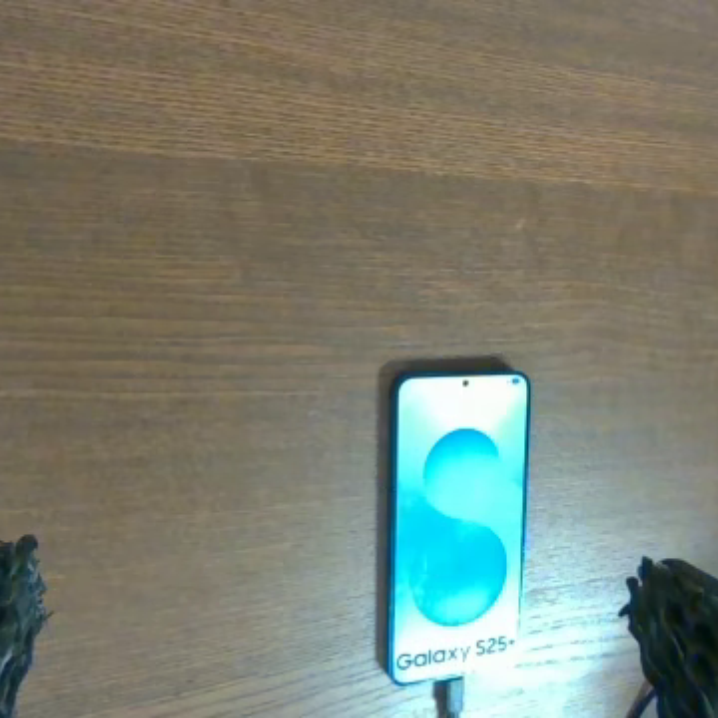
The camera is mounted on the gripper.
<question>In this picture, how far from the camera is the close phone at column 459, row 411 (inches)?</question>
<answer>13</answer>
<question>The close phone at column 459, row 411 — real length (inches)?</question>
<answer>6</answer>
